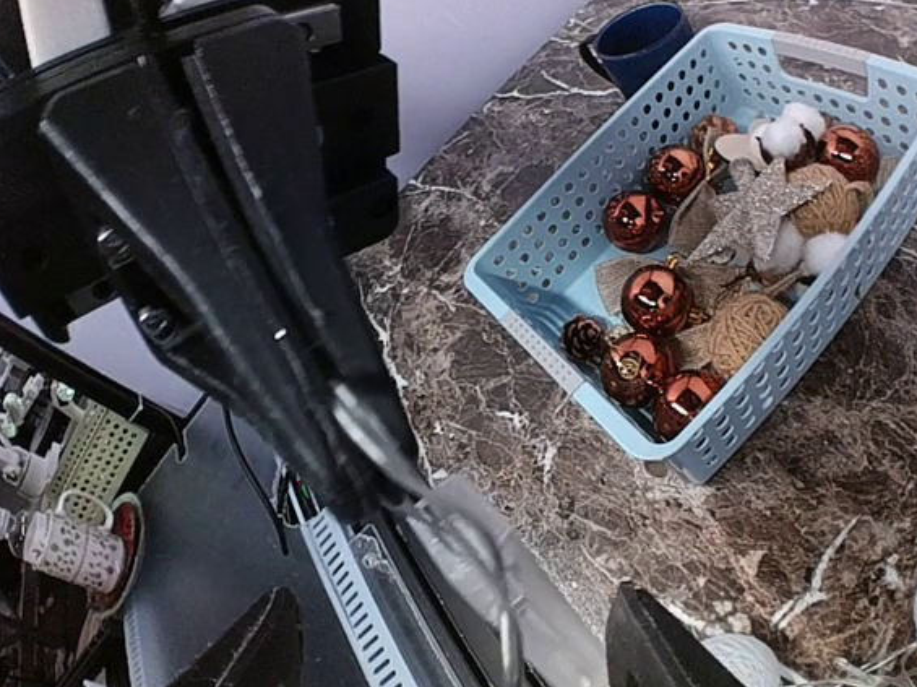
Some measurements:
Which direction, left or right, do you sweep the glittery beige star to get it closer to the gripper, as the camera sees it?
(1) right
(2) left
(2) left
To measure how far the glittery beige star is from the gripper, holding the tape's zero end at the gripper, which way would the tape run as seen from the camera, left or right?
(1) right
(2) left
(1) right
